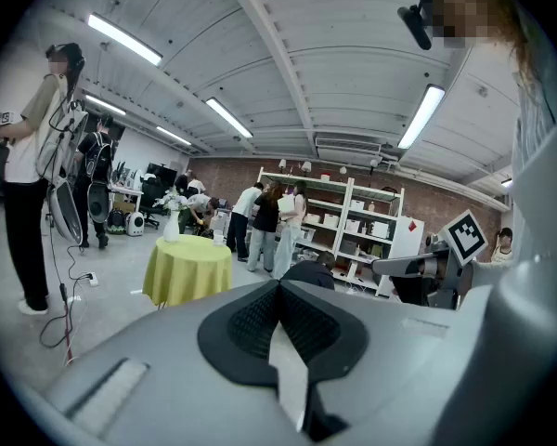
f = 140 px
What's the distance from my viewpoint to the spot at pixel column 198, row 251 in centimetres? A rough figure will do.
78 cm
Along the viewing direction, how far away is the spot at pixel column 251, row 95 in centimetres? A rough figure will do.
182 cm
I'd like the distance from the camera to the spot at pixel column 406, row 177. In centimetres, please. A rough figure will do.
244 cm
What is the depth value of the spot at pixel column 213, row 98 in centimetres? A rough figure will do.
160 cm
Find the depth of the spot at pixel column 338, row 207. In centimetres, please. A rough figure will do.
248 cm
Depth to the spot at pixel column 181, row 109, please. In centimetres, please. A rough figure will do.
230 cm
